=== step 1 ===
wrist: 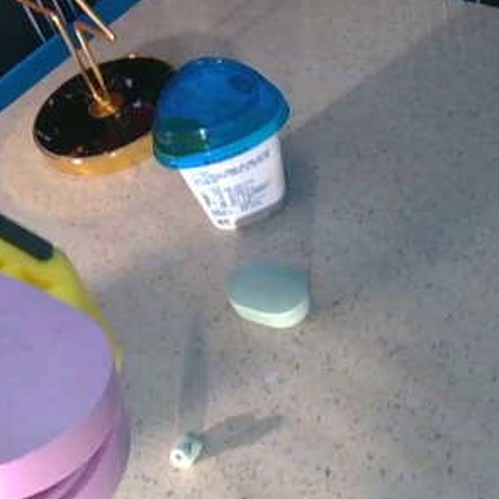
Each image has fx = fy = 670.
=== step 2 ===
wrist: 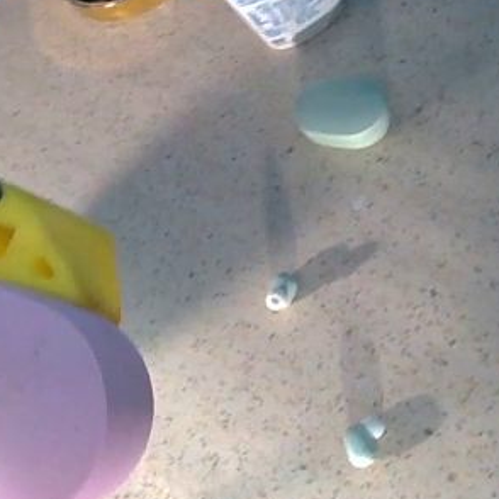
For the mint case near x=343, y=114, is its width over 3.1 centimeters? yes
